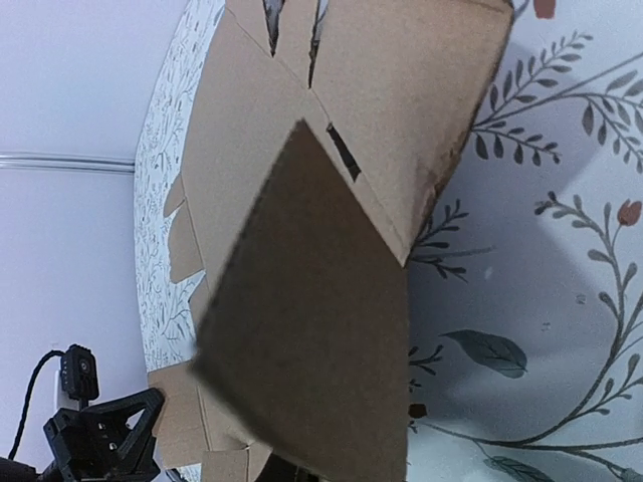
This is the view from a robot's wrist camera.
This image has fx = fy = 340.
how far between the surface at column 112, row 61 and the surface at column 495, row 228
About 27.0 inches
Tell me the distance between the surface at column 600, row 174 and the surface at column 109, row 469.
About 13.1 inches
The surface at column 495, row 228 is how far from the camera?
About 3.3 inches
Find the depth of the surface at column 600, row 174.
About 2.4 inches
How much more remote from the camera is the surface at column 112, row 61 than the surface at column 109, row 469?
About 12.0 inches
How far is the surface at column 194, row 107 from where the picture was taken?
About 12.0 inches
